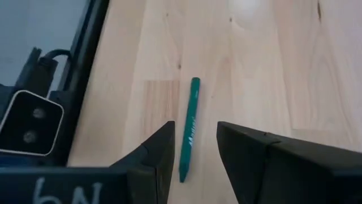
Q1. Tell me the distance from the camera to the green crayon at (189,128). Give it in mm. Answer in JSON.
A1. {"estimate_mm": 153}

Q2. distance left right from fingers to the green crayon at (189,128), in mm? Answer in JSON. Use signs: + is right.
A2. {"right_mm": -3}

